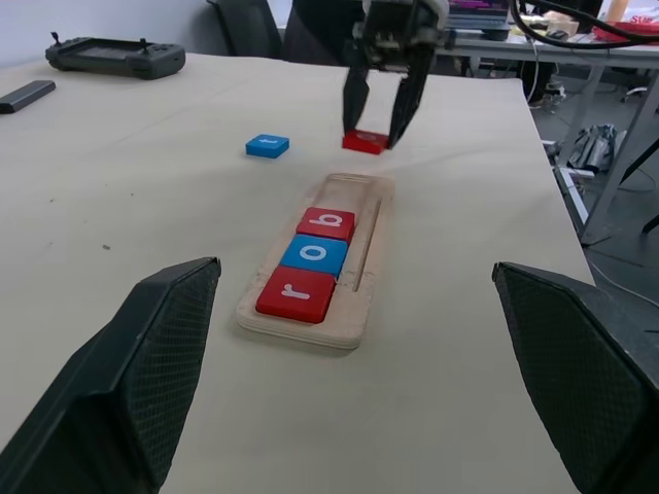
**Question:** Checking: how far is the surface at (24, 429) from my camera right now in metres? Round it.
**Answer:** 0.05 m

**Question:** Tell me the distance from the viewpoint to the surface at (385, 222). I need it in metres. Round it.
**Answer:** 0.27 m

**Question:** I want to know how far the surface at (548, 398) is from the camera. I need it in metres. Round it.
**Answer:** 0.08 m

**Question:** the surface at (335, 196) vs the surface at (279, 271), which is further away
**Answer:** The surface at (335, 196)

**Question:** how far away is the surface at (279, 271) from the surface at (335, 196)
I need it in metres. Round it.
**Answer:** 0.11 m

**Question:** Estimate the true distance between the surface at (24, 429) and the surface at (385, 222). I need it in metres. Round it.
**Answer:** 0.24 m

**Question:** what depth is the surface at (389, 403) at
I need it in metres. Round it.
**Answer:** 0.16 m

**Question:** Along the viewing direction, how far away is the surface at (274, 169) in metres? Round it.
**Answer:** 0.34 m

